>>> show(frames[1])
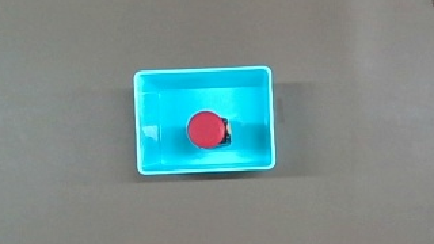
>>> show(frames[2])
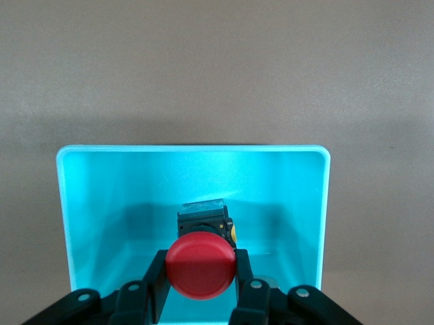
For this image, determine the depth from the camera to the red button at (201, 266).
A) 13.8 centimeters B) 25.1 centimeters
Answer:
A
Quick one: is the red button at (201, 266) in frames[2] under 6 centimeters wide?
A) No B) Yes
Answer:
B
